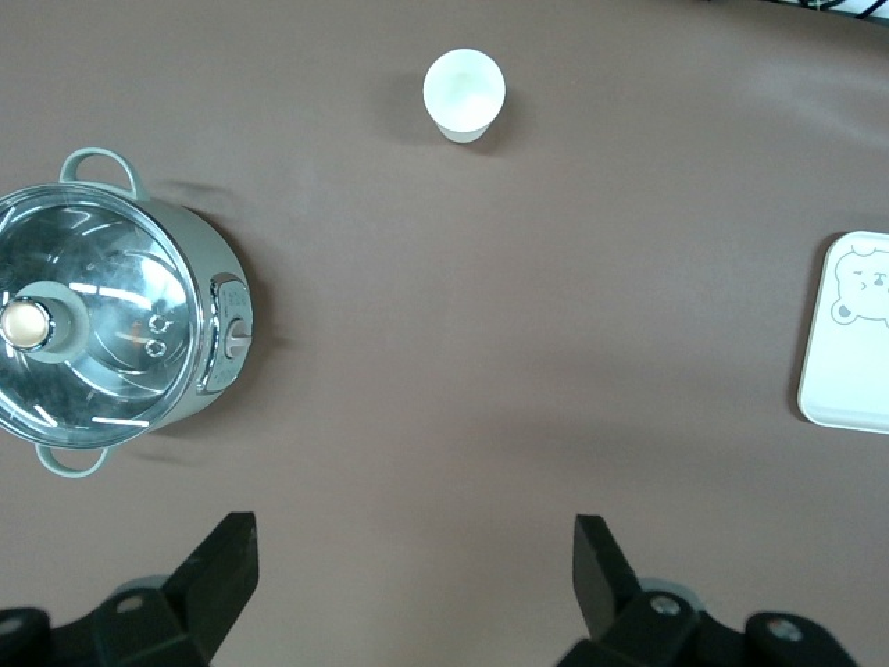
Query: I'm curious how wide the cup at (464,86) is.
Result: Best guess: 7.8 centimeters.
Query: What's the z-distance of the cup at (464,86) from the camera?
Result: The camera is 52.4 centimeters from the cup at (464,86).
